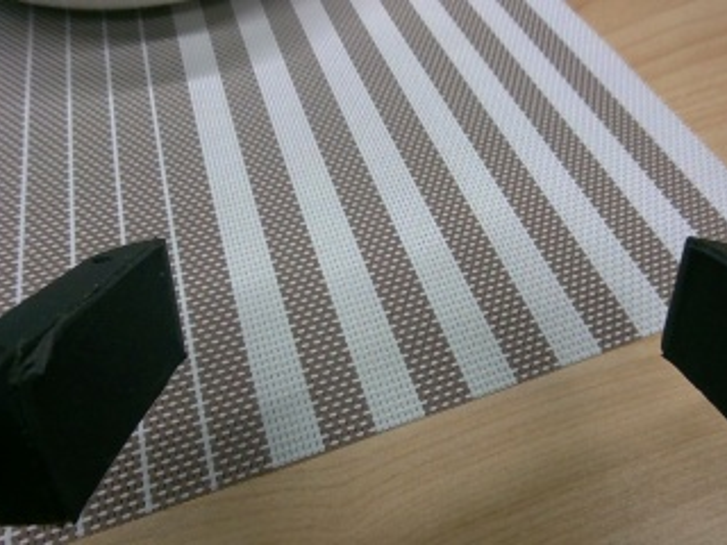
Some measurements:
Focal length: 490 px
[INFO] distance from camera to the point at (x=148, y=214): 13.8 centimeters
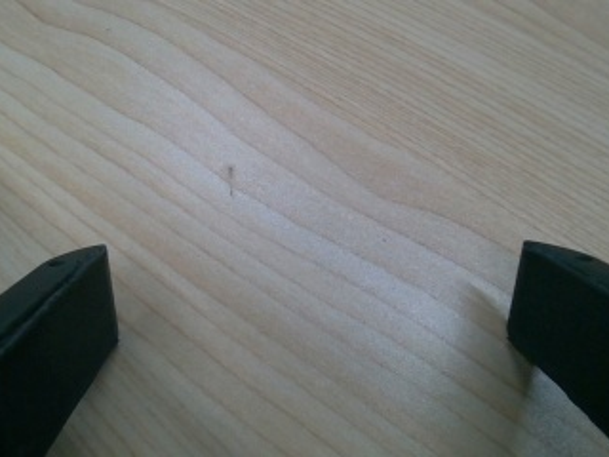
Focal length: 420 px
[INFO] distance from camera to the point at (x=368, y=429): 10.3 centimeters
